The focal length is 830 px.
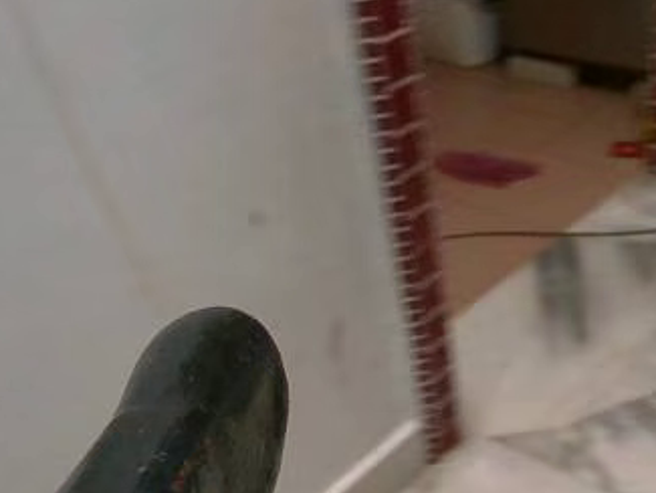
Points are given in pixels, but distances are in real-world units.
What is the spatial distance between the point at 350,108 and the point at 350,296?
21.2 cm

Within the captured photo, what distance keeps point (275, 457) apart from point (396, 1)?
0.810 m

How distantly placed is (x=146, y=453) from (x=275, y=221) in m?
0.801

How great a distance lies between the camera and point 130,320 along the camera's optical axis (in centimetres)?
80.2

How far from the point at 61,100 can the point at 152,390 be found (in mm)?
671

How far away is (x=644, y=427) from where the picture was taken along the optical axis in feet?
3.639

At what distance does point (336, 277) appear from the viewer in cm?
93.2

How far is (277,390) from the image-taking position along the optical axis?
10.1 cm

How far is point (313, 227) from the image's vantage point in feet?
2.943

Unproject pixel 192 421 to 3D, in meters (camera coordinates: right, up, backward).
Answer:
(-0.012, -0.016, -0.075)

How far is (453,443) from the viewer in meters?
1.142

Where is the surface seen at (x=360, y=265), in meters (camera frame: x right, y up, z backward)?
(0.038, -0.023, -0.951)

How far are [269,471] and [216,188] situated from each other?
2.419ft

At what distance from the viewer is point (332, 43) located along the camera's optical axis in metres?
0.856

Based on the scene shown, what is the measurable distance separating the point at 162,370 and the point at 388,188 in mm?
841

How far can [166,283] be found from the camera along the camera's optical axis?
816 mm

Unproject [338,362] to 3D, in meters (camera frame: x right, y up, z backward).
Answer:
(0.013, -0.138, -0.971)

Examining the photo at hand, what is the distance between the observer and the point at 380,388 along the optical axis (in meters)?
1.034
